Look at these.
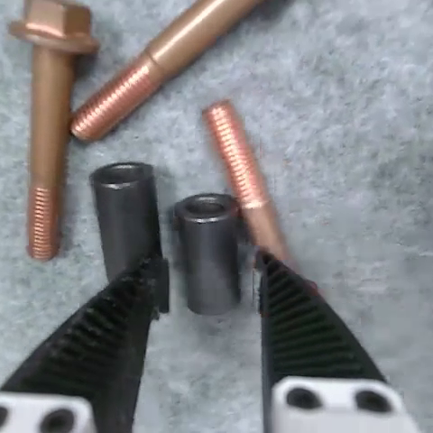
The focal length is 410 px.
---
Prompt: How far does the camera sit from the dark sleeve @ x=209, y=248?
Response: 113 mm

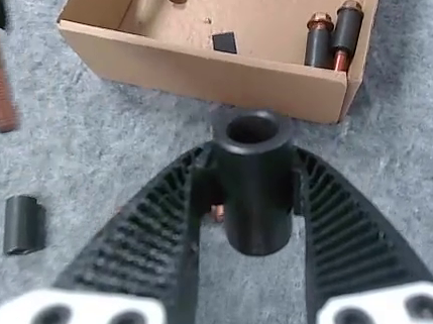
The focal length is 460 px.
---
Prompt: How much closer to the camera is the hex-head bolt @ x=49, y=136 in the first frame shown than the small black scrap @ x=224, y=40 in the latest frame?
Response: 243 mm

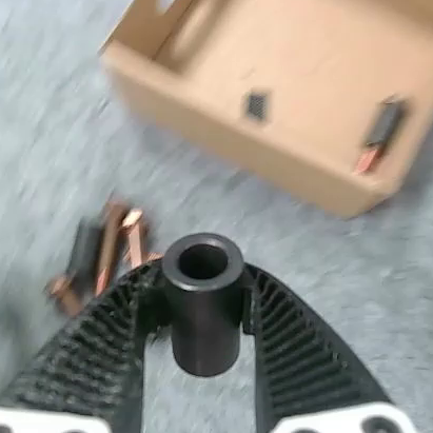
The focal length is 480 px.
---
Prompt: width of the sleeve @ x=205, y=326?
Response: 20 mm

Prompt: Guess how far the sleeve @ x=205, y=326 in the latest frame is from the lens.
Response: 122 mm

